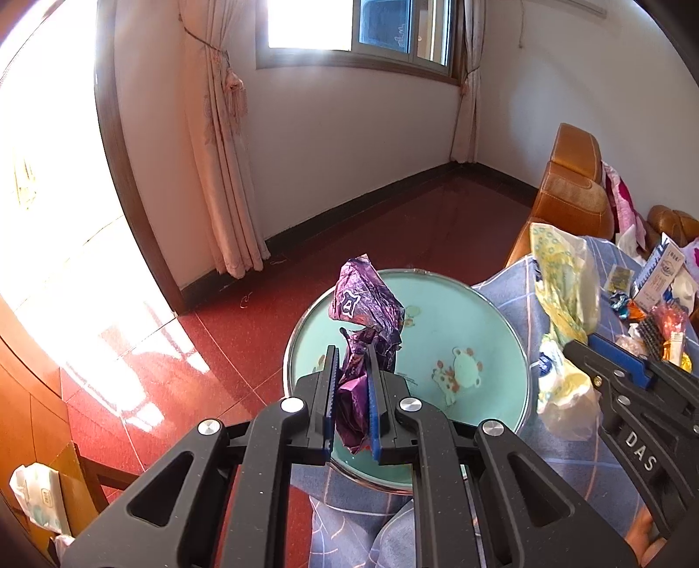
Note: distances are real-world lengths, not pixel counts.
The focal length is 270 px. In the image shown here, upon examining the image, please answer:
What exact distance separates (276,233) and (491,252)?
1.19m

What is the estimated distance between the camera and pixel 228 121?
636mm

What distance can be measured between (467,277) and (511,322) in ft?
3.48

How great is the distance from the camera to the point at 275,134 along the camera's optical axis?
0.92 m

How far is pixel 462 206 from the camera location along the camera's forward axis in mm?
1817

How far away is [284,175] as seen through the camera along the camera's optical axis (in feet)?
3.48

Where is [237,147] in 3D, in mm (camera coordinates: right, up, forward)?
(-359, 442, 721)

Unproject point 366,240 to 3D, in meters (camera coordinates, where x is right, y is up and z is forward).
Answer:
(0.086, 0.245, 1.405)

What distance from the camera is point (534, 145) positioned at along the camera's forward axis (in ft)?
5.85

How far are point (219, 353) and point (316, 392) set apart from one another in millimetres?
926

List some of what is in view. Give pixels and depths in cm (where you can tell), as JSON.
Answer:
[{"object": "curtain", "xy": [227, 175], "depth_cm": 73.9}, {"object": "orange leather chair", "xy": [568, 188], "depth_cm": 80.9}, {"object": "tissue pack", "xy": [37, 498]}, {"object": "crumpled purple wrapper", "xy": [365, 306], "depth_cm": 12.9}]

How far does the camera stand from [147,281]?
1056mm

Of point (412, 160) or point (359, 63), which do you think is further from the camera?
point (412, 160)

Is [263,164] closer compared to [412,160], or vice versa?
[263,164]

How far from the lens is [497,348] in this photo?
23.8 cm

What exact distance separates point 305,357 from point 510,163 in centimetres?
270.8

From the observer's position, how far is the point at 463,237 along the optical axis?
4.961ft

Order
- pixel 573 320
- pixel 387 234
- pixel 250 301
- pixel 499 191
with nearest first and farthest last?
pixel 573 320
pixel 250 301
pixel 387 234
pixel 499 191
